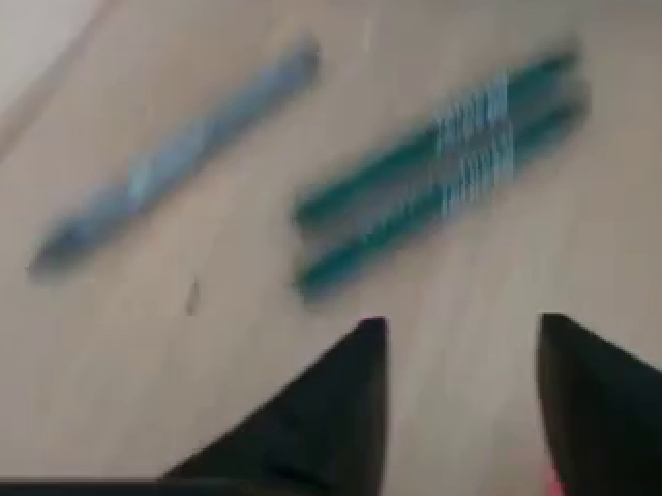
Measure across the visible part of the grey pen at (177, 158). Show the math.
Actual size ≈ 9.0 cm
Opposite edges: (37, 270), (317, 48)
Size in pixels = √((317 − 37)² + (270 − 48)²) = 357 px
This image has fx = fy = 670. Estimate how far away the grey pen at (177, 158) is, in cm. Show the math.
Distance = focal length × actual size ÷ size in pixels = 670 × 9.0 ÷ 357 = 16.9 cm
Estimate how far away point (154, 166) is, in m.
0.167
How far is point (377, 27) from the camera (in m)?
0.186
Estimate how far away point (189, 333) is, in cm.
15.0
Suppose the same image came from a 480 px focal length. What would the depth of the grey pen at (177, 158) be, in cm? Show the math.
Distance = focal length × actual size ÷ size in pixels = 480 × 9.0 ÷ 357 = 12.1 cm
